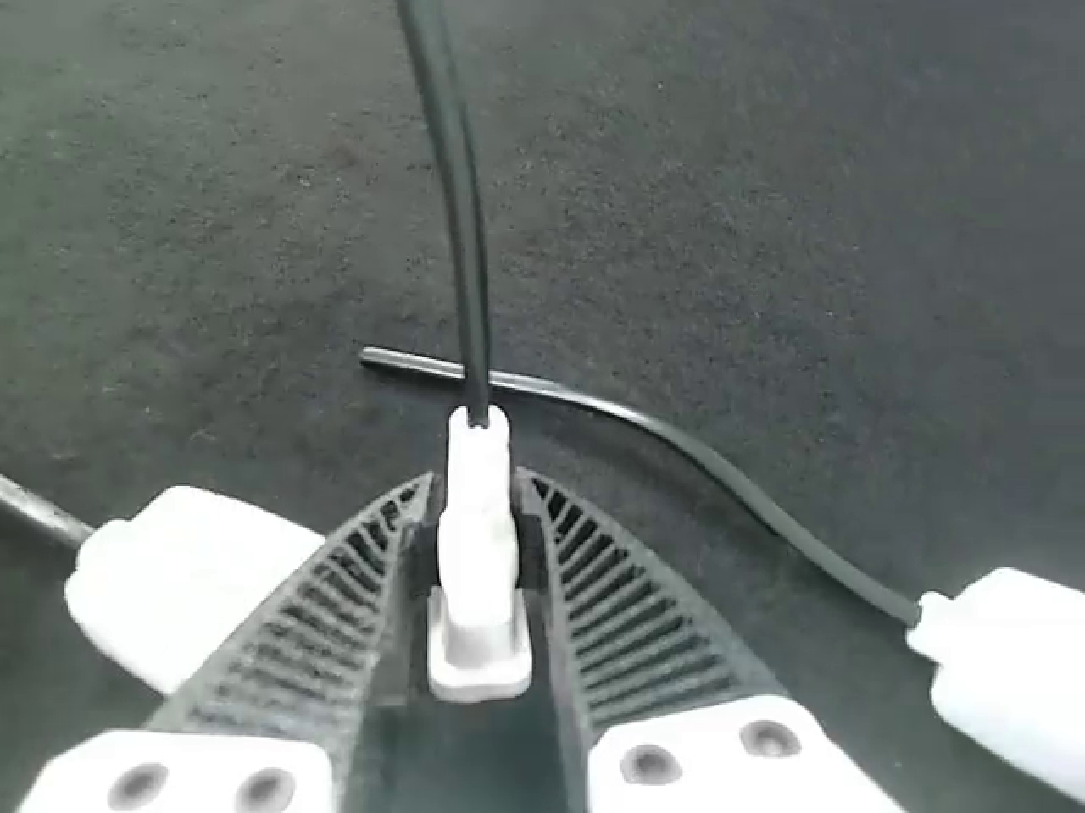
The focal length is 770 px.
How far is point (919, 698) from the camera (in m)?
0.146
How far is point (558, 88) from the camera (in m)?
0.244
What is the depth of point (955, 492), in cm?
17.1
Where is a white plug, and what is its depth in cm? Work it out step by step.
Pixel: (480, 644)
Edges: (479, 427), (479, 700)
Size in the image = 700 − 427 = 273 px
Real size ≈ 4.3 cm
Distance from the camera = focal length × real size ÷ size in the image = 770 × 4.3 ÷ 273 = 12.1 cm
